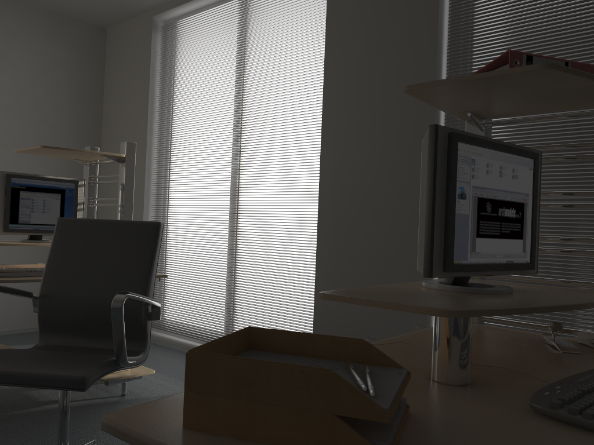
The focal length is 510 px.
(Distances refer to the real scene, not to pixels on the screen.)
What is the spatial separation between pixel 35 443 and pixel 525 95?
2489mm

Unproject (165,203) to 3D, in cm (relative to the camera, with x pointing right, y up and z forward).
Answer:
(-121, 17, 473)

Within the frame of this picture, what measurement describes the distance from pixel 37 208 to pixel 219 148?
1.46m

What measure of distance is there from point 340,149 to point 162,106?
2.10 m

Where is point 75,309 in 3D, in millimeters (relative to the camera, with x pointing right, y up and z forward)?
(-938, -367, 2174)

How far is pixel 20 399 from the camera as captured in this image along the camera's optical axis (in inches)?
116

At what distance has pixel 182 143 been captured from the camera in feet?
14.7

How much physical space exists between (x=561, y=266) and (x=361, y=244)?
1.11 metres

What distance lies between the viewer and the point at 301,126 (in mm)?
3623

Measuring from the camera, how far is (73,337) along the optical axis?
2.19 meters

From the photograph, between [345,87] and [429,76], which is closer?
[429,76]

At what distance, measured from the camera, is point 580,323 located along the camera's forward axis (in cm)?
243

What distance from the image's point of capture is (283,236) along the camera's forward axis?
366 centimetres

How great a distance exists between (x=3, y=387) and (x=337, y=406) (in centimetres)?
314

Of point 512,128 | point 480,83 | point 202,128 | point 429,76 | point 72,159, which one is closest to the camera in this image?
point 480,83

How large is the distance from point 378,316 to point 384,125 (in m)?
1.15

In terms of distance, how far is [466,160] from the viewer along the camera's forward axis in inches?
51.5

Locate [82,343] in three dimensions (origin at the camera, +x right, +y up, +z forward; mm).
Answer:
(-912, -516, 2184)

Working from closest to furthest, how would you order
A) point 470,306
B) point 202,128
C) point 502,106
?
point 470,306 → point 502,106 → point 202,128

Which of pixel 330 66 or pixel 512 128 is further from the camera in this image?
pixel 330 66

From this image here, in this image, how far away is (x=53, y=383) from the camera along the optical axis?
1.67m

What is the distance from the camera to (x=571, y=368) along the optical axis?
1229 millimetres

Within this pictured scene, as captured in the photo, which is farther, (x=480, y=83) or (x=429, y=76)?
(x=429, y=76)
